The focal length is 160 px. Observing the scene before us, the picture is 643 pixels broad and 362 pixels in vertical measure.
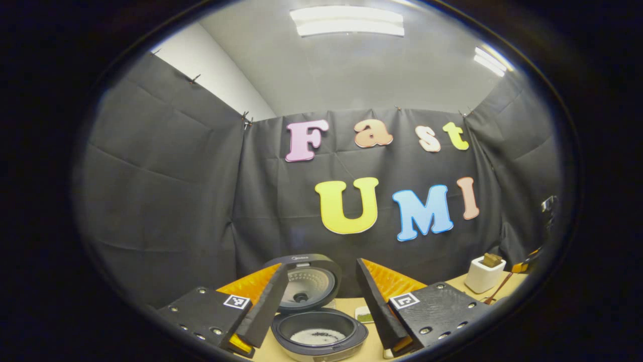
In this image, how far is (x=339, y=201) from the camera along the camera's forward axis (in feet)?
2.847

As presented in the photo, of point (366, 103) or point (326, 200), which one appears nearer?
point (326, 200)

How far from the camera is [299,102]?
8.640 feet

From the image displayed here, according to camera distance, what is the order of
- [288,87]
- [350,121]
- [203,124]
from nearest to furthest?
[203,124], [350,121], [288,87]

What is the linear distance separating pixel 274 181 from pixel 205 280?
82.7 centimetres

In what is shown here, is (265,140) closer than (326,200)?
No

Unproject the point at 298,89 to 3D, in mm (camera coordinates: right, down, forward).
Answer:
(-397, -1821, 2308)

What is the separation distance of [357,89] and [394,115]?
63.71 inches

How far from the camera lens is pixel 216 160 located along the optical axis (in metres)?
0.892

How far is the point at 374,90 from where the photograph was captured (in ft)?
7.081

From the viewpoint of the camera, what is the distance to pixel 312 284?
402 millimetres

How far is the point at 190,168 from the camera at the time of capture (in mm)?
677

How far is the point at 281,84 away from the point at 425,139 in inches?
96.03

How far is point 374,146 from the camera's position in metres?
0.980

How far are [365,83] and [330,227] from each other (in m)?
2.502

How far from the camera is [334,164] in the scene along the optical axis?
97.9 centimetres

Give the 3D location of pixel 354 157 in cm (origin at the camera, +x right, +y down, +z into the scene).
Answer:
(20.7, -17.7, 97.5)

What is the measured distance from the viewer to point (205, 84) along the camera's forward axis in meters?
1.098

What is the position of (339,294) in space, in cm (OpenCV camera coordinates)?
(10.2, 71.2, 69.2)

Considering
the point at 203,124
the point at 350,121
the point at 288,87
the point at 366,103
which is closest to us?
the point at 203,124

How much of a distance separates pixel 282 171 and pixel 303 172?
14.1 cm

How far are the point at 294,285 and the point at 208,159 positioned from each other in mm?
930

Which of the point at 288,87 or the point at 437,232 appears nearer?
the point at 437,232
